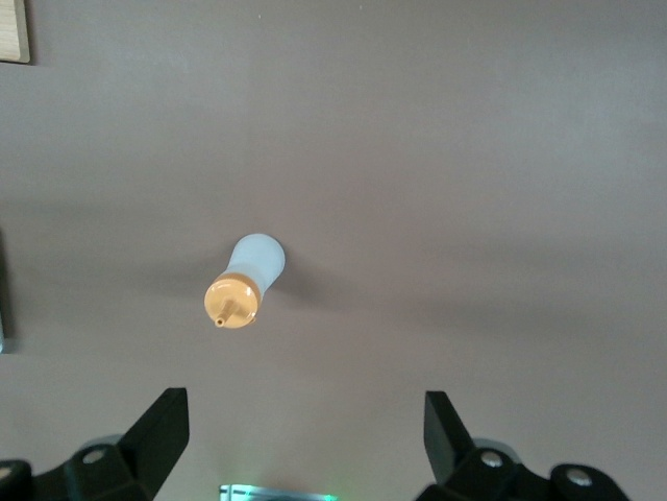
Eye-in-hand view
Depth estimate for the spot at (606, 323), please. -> The spot at (606, 323) sits about 21.9in away.
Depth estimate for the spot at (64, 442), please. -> The spot at (64, 442) sits about 25.4in away.
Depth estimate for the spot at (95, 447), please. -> The spot at (95, 447) sits about 4.3in away.
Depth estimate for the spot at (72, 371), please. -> The spot at (72, 371) sits about 24.0in away.
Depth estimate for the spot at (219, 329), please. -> The spot at (219, 329) sits about 22.9in away.
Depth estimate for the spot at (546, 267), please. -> The spot at (546, 267) sits about 21.2in away.
